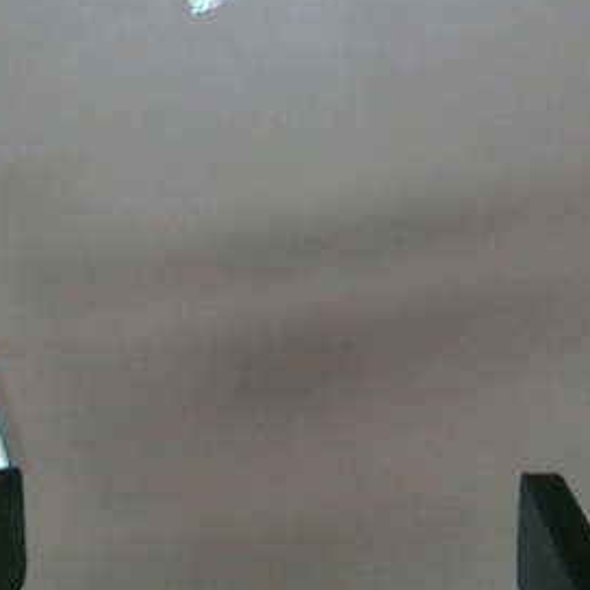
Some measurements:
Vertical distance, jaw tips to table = 406 mm.
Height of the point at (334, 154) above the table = 0 mm.
